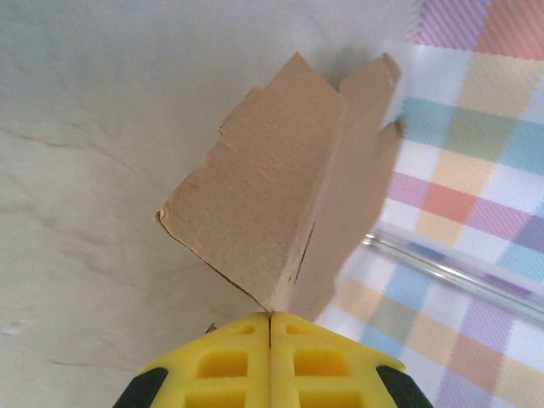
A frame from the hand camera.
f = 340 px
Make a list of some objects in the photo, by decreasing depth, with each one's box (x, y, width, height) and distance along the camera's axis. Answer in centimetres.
- clear glass tube: [363, 235, 181, 91], 72.6 cm
- checkered cloth: [318, 0, 226, 407], 60.1 cm

